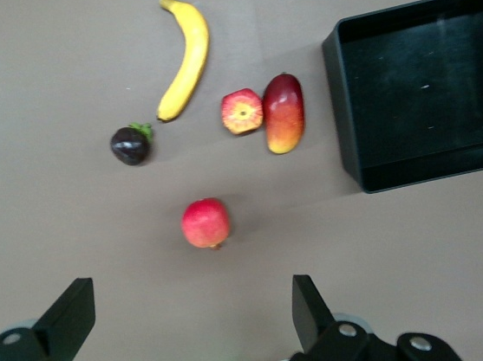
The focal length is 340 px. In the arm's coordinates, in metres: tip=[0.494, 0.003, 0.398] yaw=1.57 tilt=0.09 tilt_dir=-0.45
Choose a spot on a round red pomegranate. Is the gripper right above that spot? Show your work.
Round red pomegranate: at (205, 222)
Where the gripper would land: (220, 152)
Offset right in the picture: about -0.023 m
Offset up in the picture: about -0.101 m
Picture right, in the arm's axes = (cos(yaw), sin(yaw)) = (cos(1.57), sin(1.57)) = (0.001, 1.000)
Picture up, in the arm's axes = (-sin(yaw), cos(yaw)) = (-1.000, 0.001)
Move = offset right * picture right + offset up * picture up = -0.023 * (0.001, 1.000) + (-0.101) * (-1.000, 0.001) = (0.101, -0.023) m
Goal = tip + move = (0.494, 0.003) + (0.101, -0.023) = (0.595, -0.020) m
Distance to move = sqrt(0.101^2 + (-0.023)^2) = 0.104 m
Lined up (within 0.02 m)? 0.104 >= 0.02, so no
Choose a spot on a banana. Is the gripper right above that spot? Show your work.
Banana: at (192, 22)
Where the gripper would land: (220, 152)
Offset right in the picture: about -0.038 m
Offset up in the picture: about 0.203 m
Picture right, in the arm's axes = (cos(yaw), sin(yaw)) = (cos(1.57), sin(1.57)) = (0.001, 1.000)
Picture up, in the arm's axes = (-sin(yaw), cos(yaw)) = (-1.000, 0.001)
Move = offset right * picture right + offset up * picture up = -0.038 * (0.001, 1.000) + 0.203 * (-1.000, 0.001) = (-0.203, -0.038) m
Goal = tip + move = (0.494, 0.003) + (-0.203, -0.038) = (0.291, -0.035) m
Distance to move = sqrt((-0.203)^2 + (-0.038)^2) = 0.207 m
Lined up (within 0.02 m)? 0.207 >= 0.02, so no
